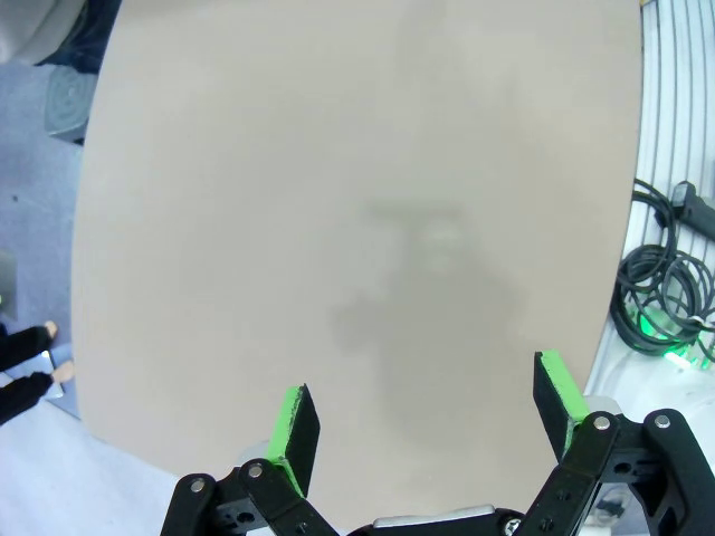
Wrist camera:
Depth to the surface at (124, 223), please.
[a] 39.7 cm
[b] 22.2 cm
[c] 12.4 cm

a

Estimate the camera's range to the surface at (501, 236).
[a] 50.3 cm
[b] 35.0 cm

b

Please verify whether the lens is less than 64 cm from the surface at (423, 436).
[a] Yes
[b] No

a

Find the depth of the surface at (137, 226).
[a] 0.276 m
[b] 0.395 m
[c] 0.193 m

b

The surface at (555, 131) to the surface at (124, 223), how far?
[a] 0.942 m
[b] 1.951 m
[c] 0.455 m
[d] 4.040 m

c

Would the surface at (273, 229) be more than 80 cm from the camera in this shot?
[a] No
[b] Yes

a

